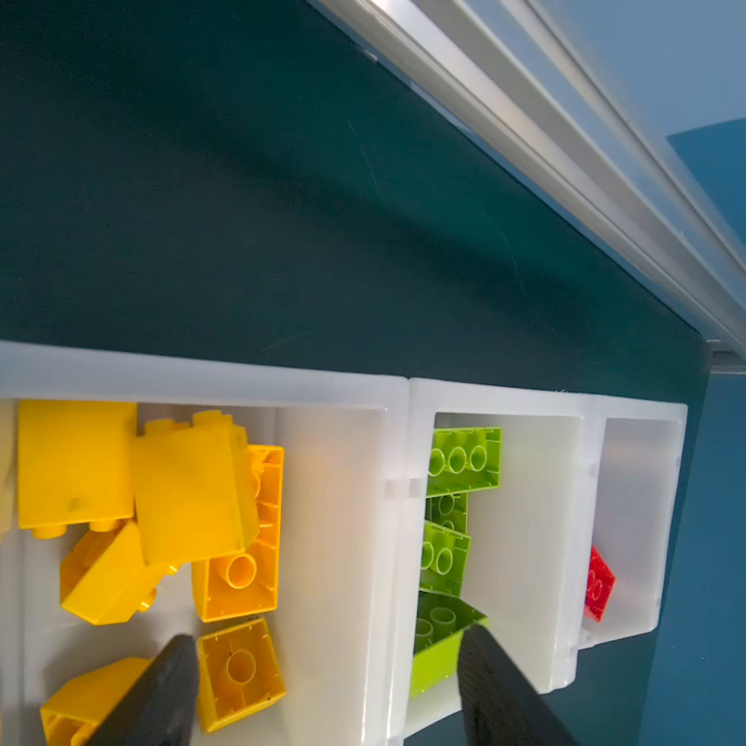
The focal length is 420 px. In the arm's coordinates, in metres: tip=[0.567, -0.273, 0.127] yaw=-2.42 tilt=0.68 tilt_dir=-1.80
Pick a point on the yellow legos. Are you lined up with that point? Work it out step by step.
Yellow legos: at (184, 490)
Where the gripper would land if lowered straight down: (238, 537)
Gap right in the image ≈ -0.014 m
Gap up in the image ≈ 0.015 m
Image right, in the arm's axes = (cos(yaw), sin(yaw)) = (cos(-2.42), sin(-2.42)) = (-0.751, -0.661)
Image up, in the arm's axes = (-sin(yaw), cos(yaw)) = (0.661, -0.751)
Move = gap right × image right + gap up × image up = -0.014 × (-0.751, -0.661) + 0.015 × (0.661, -0.751) = (0.020, -0.002) m
Goal = tip + move = (0.567, -0.273) + (0.020, -0.002) = (0.587, -0.275) m
Distance to move = √(0.020² + (-0.002)²) = 0.02010 m
Lined up (within 0.02 m)? 0.02010 ≥ 0.02, so no
